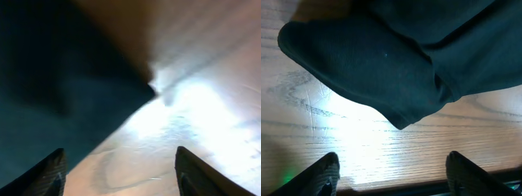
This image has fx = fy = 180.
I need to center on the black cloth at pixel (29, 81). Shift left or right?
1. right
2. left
2
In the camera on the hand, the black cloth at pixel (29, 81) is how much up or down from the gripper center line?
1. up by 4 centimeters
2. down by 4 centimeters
1
